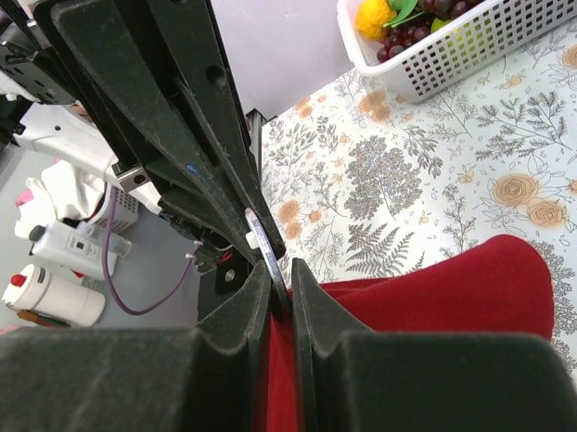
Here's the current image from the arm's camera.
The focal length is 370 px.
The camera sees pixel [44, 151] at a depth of 0.45 meters.
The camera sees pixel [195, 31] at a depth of 0.14 meters.
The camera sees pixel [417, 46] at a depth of 0.41 meters.
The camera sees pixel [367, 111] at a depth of 0.58 meters.
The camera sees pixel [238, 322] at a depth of 0.08 meters.
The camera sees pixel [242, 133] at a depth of 0.16 meters.
